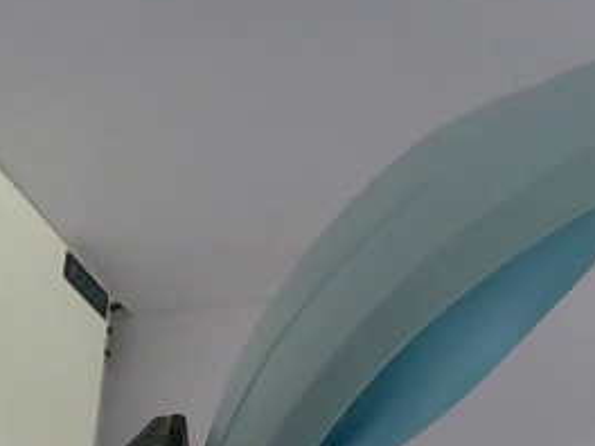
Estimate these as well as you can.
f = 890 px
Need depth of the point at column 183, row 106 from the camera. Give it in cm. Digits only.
75.5
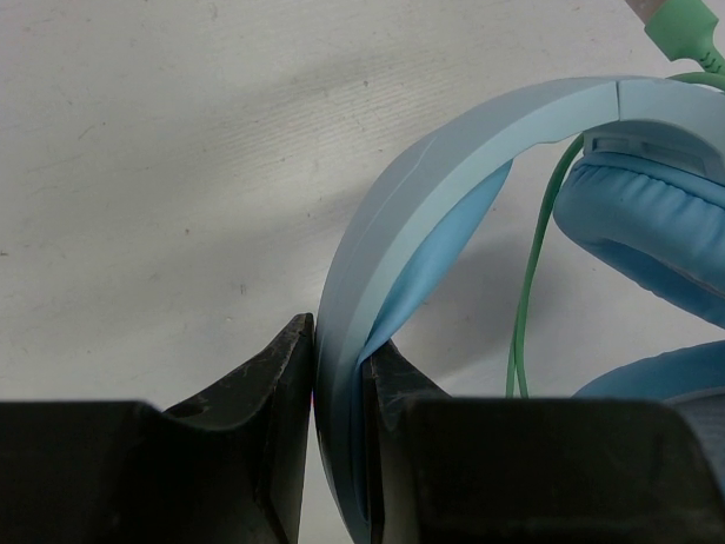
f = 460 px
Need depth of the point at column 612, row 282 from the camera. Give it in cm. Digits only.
32.2
